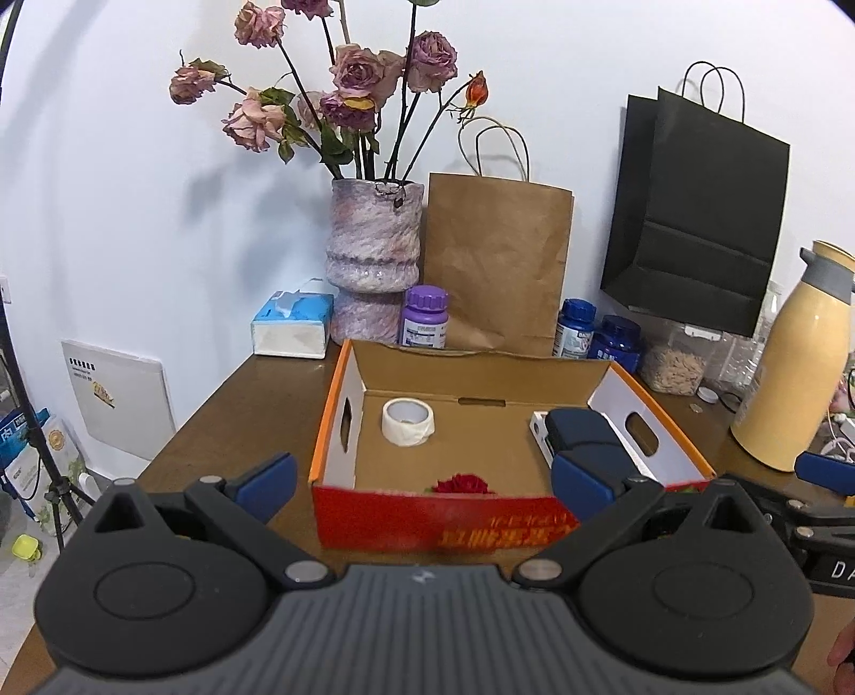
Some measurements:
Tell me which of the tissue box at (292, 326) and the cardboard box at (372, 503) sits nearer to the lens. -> The cardboard box.
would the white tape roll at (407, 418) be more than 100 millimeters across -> Nope.
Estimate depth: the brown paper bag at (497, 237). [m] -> 0.525 meters.
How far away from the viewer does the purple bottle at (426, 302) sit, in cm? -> 52.1 centimeters.
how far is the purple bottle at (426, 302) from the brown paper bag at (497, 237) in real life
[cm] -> 13.5 centimeters.
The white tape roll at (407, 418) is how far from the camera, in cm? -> 41.7 centimeters.
